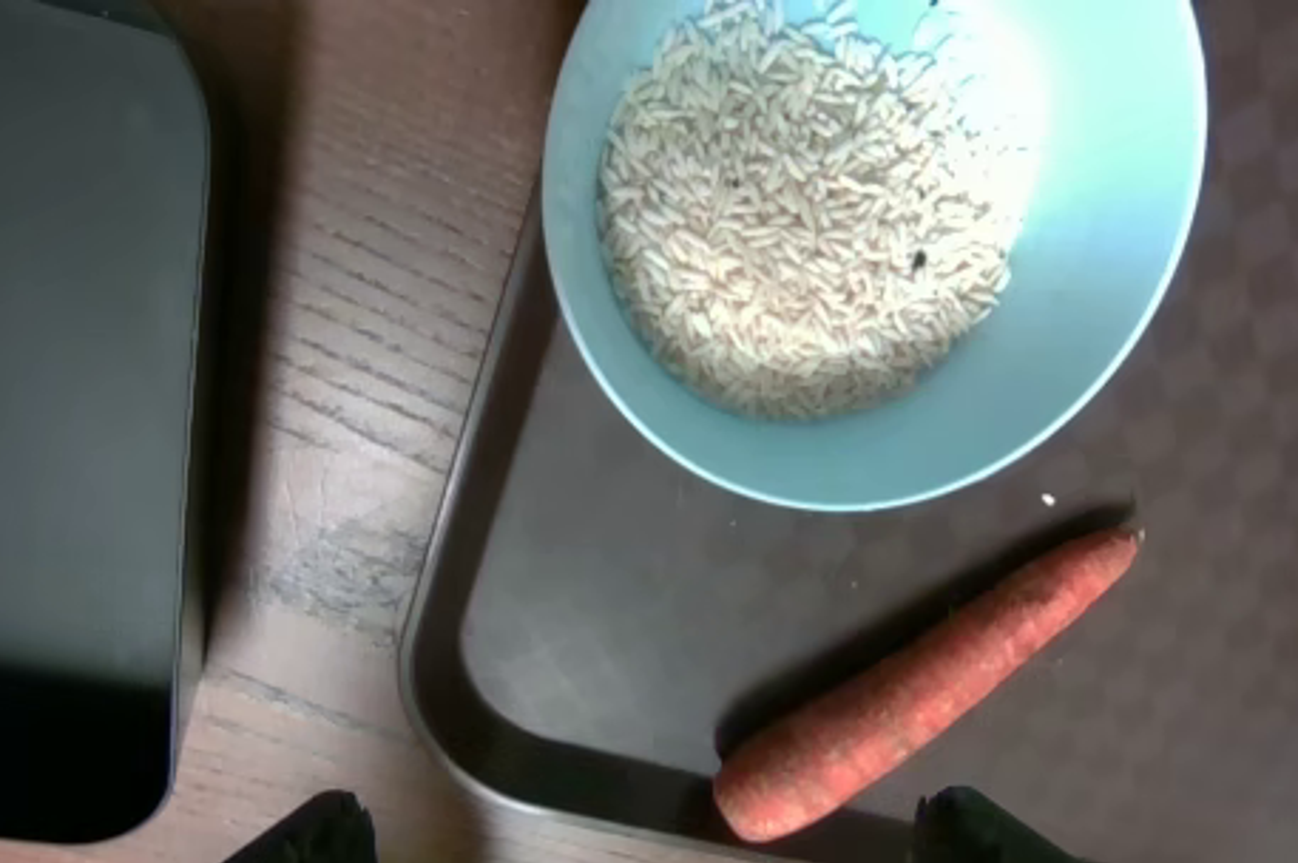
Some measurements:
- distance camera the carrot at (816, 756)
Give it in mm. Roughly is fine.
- 242 mm
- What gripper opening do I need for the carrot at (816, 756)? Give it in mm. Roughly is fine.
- 22 mm
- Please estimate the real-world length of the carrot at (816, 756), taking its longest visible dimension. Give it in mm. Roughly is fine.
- 126 mm
